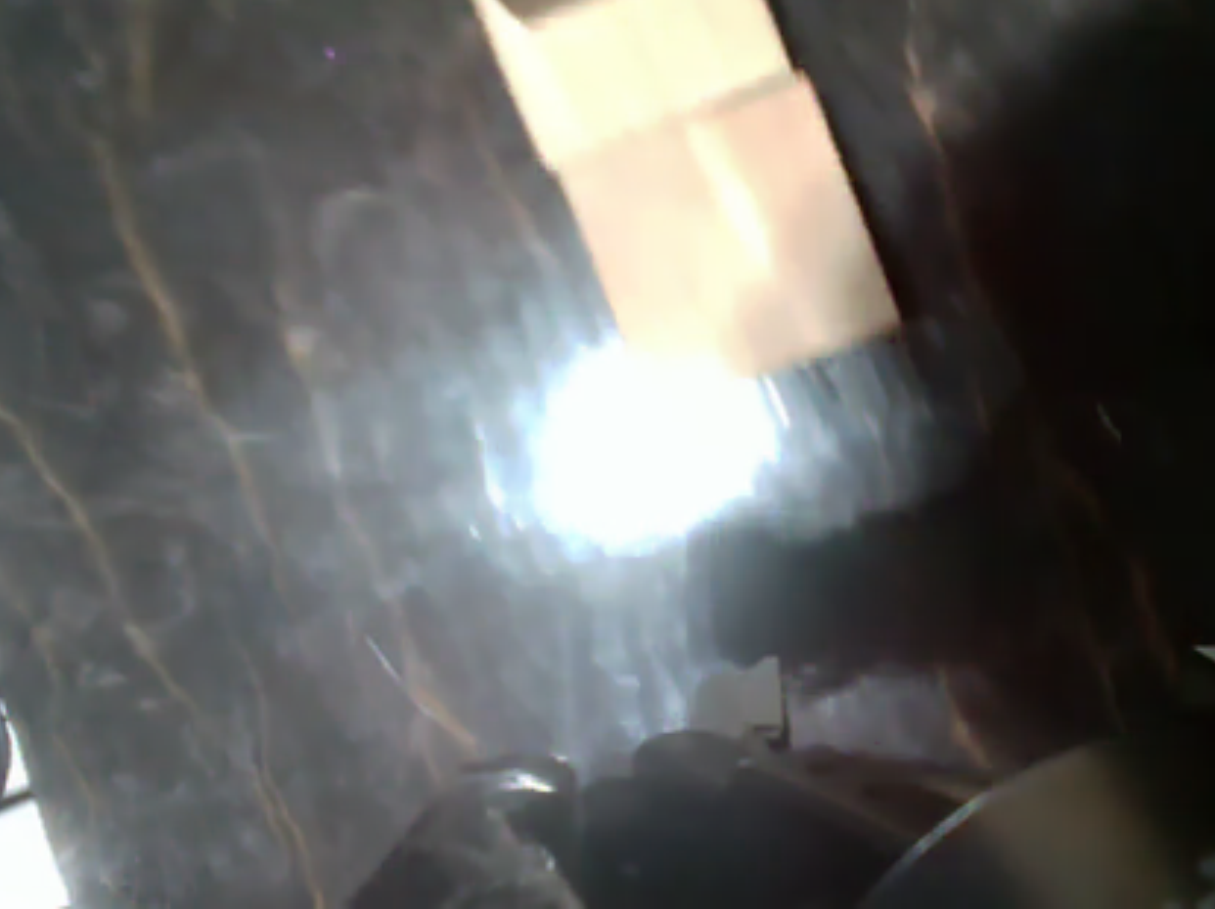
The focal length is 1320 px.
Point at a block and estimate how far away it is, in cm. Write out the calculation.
Location: (711, 200)
Edge pixels: (681, 120), (775, 367)
Size in pixels = sqrt((775 - 681)**2 + (367 - 120)**2) = 264 px
Real size ~ 4.8 cm
Depth = focal length * real size / size in pixels = 1320 * 4.8 / 264 = 24.0 cm
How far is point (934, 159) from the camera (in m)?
0.288
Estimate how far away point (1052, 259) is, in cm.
28.8
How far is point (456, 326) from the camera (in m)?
0.292
